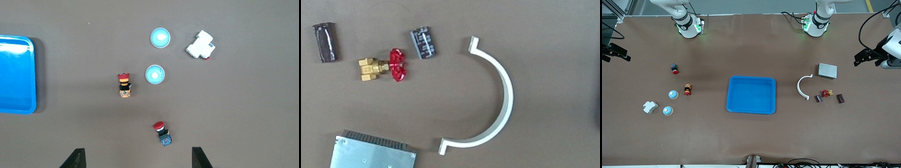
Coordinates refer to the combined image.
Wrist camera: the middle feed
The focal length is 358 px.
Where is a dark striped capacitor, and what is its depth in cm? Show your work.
Location: (424, 41)
Opposite edges: (418, 27), (427, 57)
Size in the image = √((427 - 418)² + (57 - 27)²) = 31 px
Real size ≈ 4.8 cm
Distance from the camera = focal length · real size / size in the image = 358 · 4.8 / 31 = 55.4 cm
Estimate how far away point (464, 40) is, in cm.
57.8
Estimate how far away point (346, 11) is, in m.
0.58
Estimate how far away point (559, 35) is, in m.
0.57
